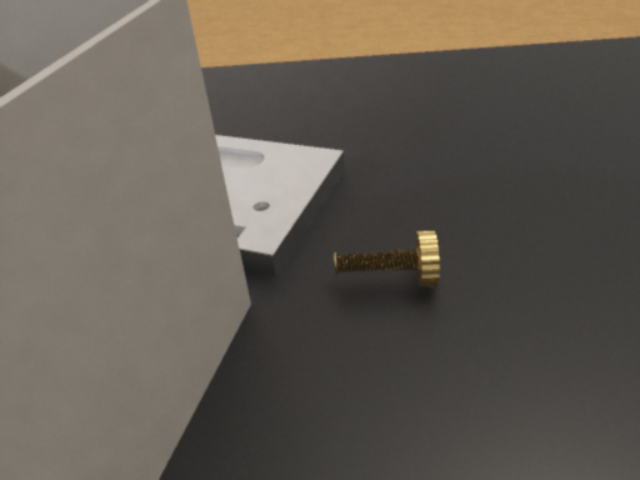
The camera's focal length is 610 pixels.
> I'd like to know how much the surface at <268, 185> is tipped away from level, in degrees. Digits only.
0
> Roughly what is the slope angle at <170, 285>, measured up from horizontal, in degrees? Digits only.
90
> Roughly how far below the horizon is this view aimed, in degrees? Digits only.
38
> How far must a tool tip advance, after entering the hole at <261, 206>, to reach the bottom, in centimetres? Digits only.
0.4
